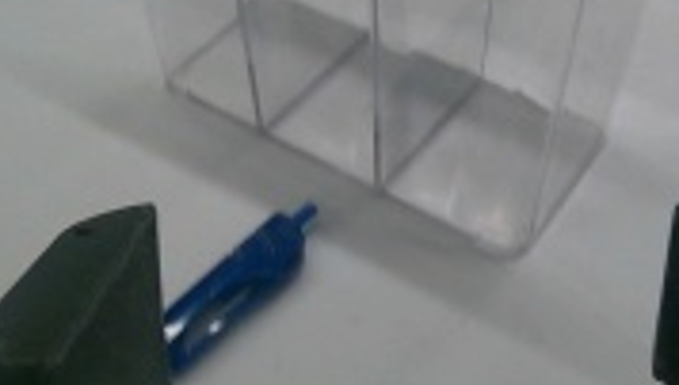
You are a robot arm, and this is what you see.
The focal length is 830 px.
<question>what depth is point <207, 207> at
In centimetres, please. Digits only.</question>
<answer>23.1</answer>
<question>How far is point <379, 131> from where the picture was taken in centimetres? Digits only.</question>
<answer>21.4</answer>
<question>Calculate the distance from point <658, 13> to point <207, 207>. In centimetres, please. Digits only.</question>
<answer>16.5</answer>
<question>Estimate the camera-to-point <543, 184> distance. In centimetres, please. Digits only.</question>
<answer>20.2</answer>
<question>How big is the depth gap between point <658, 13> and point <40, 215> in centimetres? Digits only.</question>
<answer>4.8</answer>
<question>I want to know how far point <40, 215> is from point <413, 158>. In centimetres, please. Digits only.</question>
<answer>10.5</answer>
